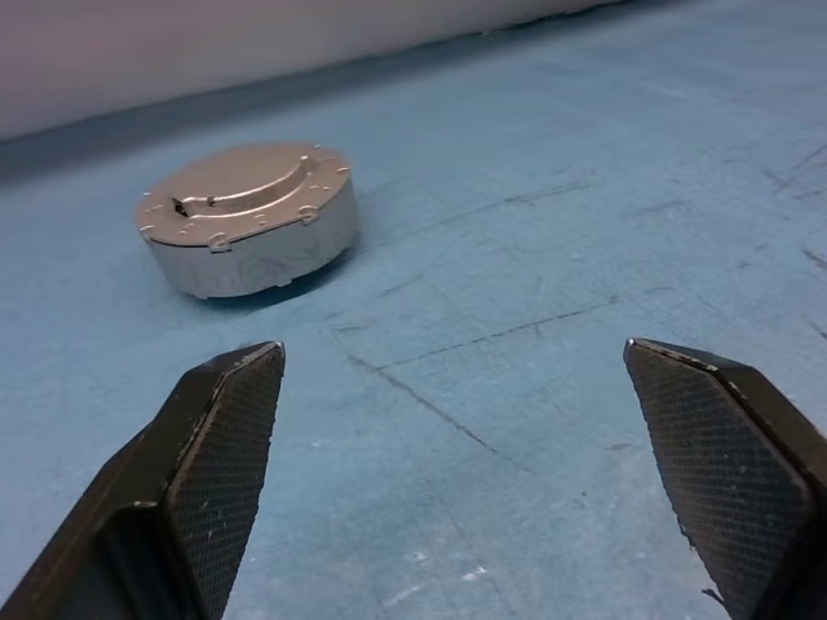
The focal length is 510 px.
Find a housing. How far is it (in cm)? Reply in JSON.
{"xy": [259, 252], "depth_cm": 20.1}
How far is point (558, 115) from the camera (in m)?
0.344
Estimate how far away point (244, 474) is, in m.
0.084
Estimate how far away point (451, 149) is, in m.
0.324
